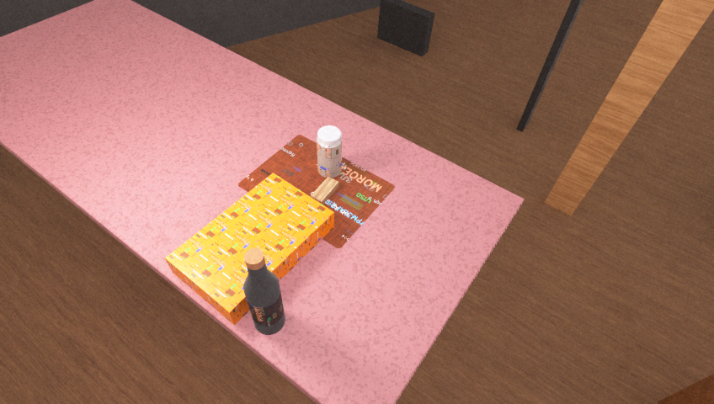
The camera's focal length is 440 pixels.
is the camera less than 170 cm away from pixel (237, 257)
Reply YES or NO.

YES

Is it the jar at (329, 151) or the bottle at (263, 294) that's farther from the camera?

jar

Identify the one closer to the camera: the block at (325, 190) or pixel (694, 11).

block at (325, 190)

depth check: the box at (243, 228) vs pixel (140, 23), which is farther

pixel (140, 23)

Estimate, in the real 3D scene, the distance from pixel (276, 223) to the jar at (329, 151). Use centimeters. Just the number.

21.5

